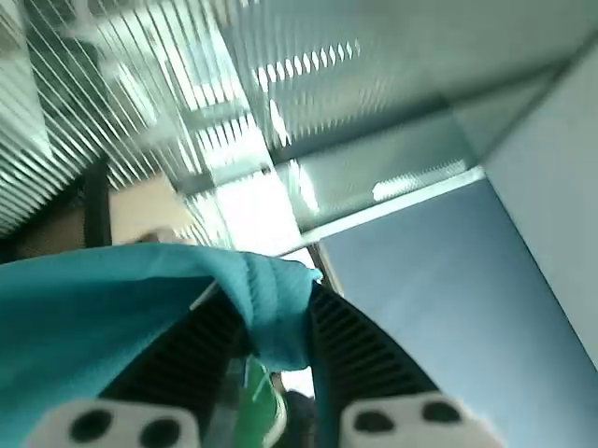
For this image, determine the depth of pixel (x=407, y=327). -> 52.4 in
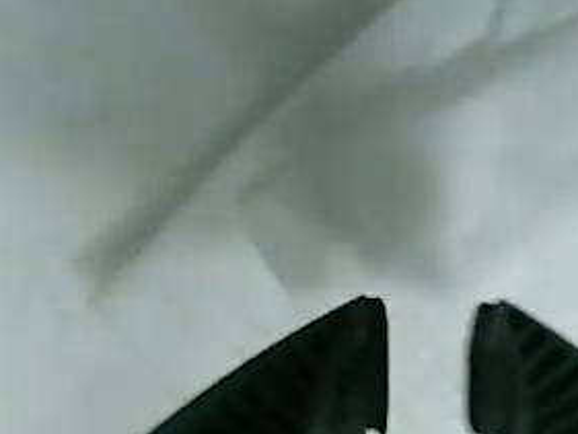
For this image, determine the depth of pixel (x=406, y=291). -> 5.5 in
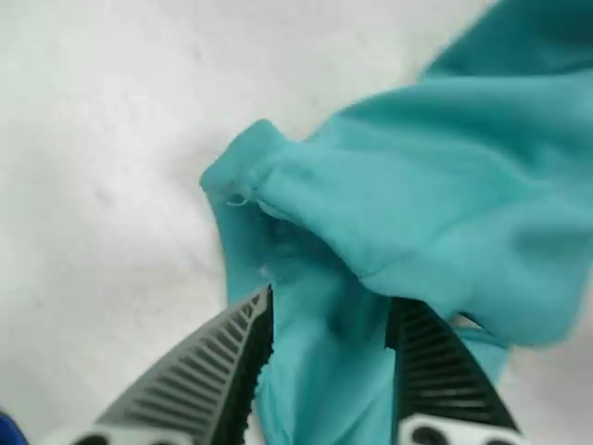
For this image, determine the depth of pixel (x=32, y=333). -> 9.0 in
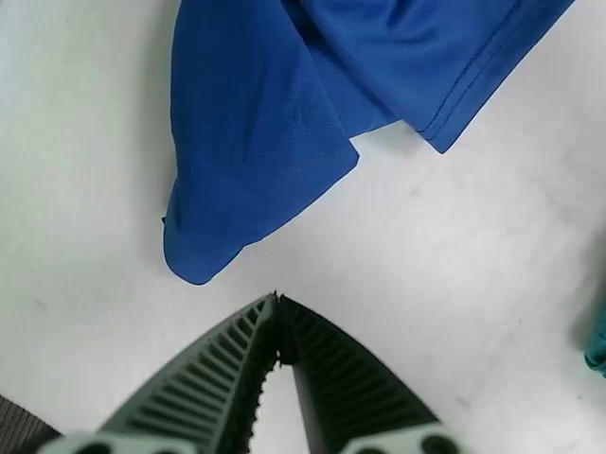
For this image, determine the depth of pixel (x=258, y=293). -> 9.6 in
